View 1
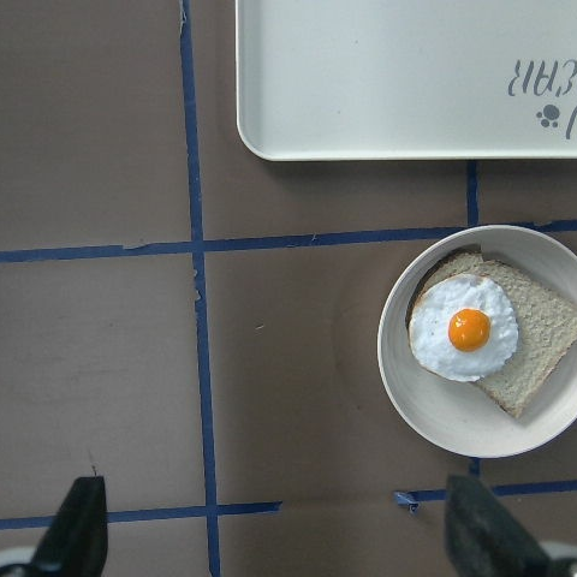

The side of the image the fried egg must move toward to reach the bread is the right.
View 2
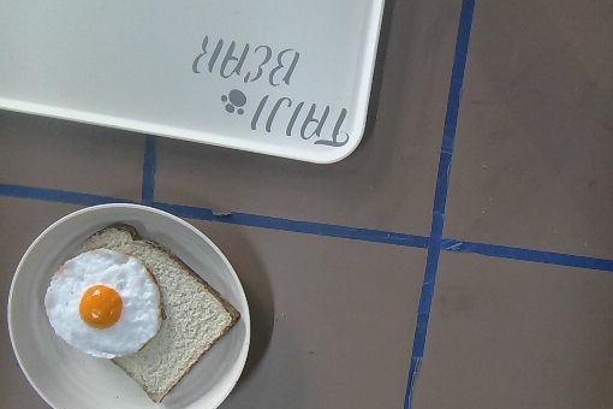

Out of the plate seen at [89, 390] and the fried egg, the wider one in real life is the plate.
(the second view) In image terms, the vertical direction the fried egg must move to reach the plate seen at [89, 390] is down.
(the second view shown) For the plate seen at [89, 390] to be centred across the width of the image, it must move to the right.
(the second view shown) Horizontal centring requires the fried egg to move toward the right.
